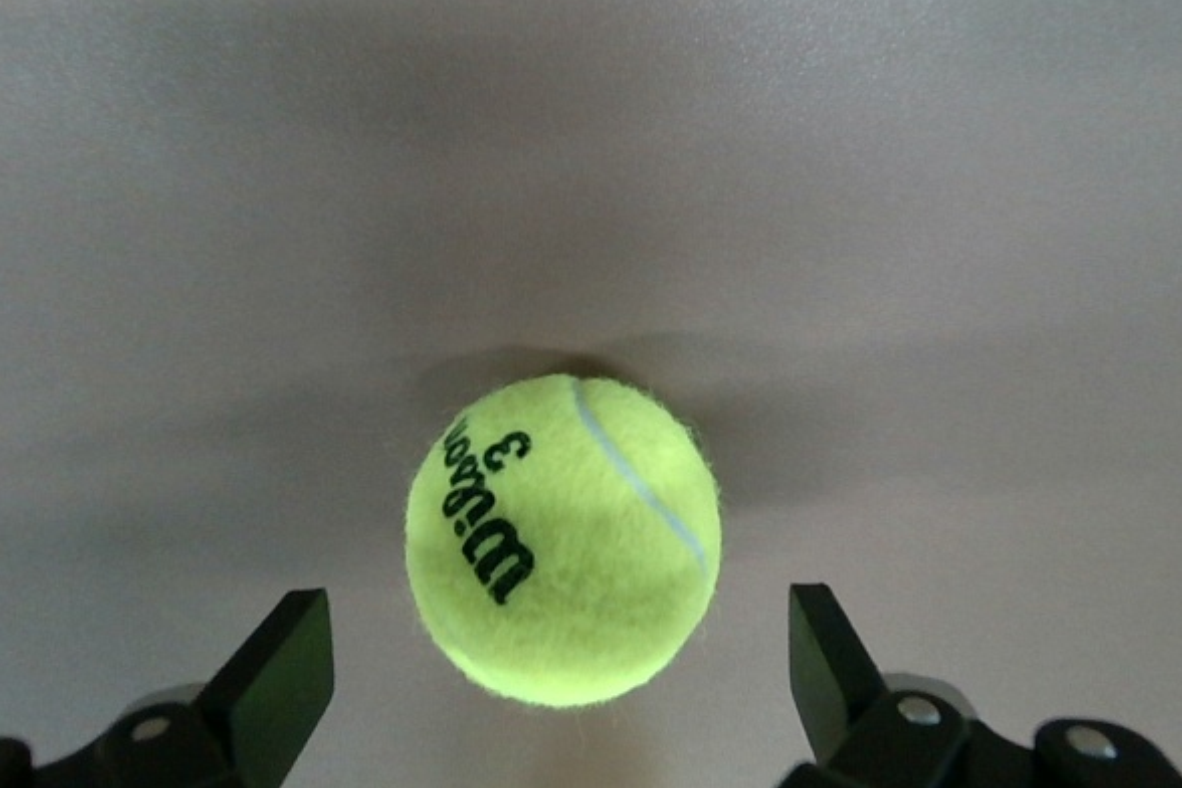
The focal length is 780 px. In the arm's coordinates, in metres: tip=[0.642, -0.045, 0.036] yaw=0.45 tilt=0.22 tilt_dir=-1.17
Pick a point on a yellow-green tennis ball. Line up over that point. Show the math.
Yellow-green tennis ball: at (563, 537)
Going straight down, the gripper lands at: (560, 599)
Gap right in the image ≈ 0.002 m
Gap up in the image ≈ 0.026 m
Image right, in the arm's axes = (cos(yaw), sin(yaw)) = (cos(0.45), sin(0.45)) = (0.900, 0.435)
Image up, in the arm's axes = (-sin(yaw), cos(yaw)) = (-0.435, 0.900)
Move = gap right * image right + gap up * image up = 0.002 * (0.900, 0.435) + 0.026 * (-0.435, 0.900) = (-0.010, 0.024) m
Target = tip + move = (0.642, -0.045) + (-0.010, 0.024) = (0.632, -0.021) m
Distance to move = sqrt((-0.010)^2 + 0.024^2) = 0.026 m
Lined up to begin with (within 0.02 m)? 0.026 >= 0.02, so no
